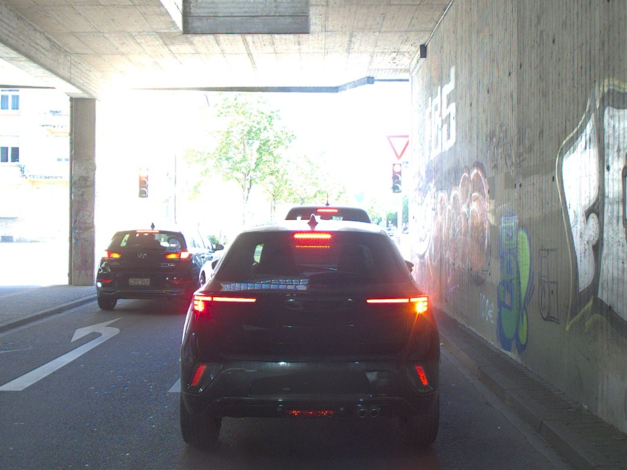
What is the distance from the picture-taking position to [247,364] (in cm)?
427

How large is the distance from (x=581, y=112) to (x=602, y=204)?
33.9 inches

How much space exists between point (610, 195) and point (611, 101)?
681 millimetres

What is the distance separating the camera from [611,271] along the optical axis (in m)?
5.07

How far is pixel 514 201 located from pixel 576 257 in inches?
73.4

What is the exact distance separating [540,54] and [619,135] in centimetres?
196

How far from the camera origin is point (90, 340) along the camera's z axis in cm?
896

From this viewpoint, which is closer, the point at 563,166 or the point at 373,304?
the point at 373,304

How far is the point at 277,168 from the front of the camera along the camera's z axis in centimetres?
6184

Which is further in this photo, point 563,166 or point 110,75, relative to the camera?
point 110,75

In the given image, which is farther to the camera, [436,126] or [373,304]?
[436,126]

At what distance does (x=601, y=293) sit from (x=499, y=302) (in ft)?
9.72

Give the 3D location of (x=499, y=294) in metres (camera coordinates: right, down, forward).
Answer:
(2.26, 0.69, 8.25)

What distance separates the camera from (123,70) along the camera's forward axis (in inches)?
602

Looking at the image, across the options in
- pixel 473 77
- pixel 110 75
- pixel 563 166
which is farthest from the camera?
pixel 110 75

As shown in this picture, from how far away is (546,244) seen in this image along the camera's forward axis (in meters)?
6.53

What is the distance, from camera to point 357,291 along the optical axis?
4.27 meters

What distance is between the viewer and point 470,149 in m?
9.79

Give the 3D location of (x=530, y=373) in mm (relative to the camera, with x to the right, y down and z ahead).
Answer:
(2151, 1312, 6740)

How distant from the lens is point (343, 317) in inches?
168

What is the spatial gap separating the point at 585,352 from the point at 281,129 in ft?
173

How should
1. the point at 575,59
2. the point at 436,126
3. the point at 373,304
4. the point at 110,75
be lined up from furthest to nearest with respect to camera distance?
the point at 110,75 → the point at 436,126 → the point at 575,59 → the point at 373,304

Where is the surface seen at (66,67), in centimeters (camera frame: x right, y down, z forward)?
(-481, -312, 1354)
